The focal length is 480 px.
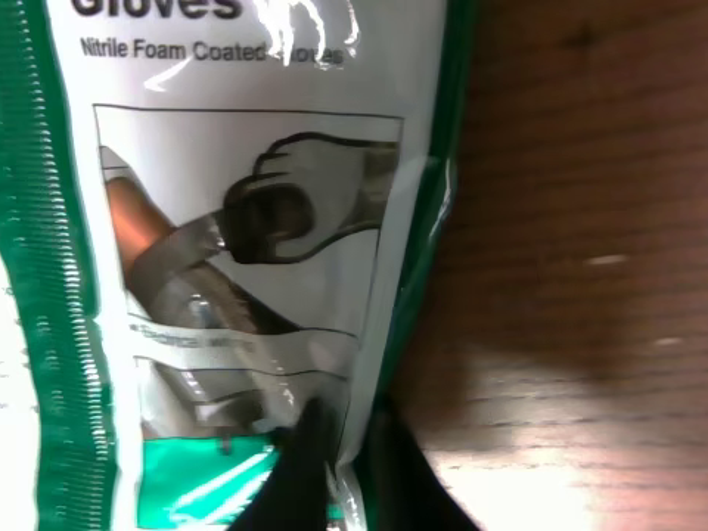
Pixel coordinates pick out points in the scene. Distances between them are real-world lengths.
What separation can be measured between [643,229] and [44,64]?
0.112m

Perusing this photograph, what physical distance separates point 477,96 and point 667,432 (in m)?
0.069

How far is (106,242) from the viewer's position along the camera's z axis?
10.1cm

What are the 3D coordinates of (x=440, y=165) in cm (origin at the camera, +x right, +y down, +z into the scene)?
(1.6, -1.8, 8.7)

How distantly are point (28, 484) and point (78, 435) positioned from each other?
1.00 inches

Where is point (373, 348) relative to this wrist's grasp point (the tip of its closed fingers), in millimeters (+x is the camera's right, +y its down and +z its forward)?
(7, -17, 4)

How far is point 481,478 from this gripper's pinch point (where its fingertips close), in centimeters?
2.9

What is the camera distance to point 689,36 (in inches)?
2.78

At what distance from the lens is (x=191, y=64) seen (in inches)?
3.38

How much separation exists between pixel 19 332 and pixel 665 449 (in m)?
0.140

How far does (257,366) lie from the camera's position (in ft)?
0.340

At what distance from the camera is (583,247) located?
81 millimetres

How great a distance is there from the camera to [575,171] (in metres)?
0.078

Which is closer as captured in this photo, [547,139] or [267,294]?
[547,139]

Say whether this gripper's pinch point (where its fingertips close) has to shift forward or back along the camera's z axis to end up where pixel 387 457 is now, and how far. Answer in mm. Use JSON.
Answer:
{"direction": "back", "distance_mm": 22}

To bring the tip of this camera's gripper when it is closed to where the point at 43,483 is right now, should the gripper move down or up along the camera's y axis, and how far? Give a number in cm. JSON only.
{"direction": "down", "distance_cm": 2.5}

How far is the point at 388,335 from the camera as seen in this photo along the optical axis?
98 millimetres

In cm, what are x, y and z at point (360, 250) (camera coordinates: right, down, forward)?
(0.1, -0.3, 9.5)

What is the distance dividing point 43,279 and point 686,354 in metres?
0.131

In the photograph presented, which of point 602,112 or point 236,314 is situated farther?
point 236,314

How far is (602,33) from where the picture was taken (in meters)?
0.072

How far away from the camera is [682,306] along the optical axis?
0.264 ft

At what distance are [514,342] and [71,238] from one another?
94 mm

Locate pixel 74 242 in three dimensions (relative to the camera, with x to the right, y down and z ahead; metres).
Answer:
(-0.061, -0.005, 0.103)
